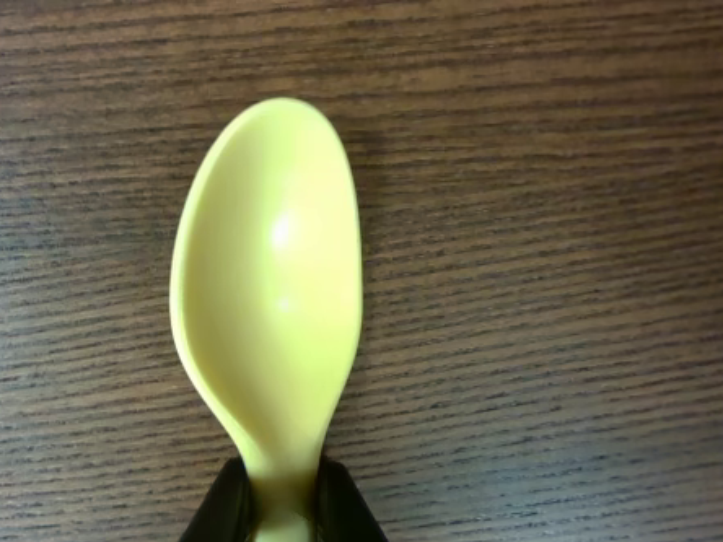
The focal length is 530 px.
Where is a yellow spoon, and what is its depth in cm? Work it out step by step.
Position in the image: (264, 277)
Edges: (175, 341), (359, 341)
Span in the image = 359 - 175 = 184 px
Actual span ≈ 3.0 cm
Distance from the camera = focal length * actual span / span in the image = 530 * 3.0 / 184 = 8.6 cm
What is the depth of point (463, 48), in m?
0.092
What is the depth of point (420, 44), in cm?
9.2
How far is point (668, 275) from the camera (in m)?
0.096
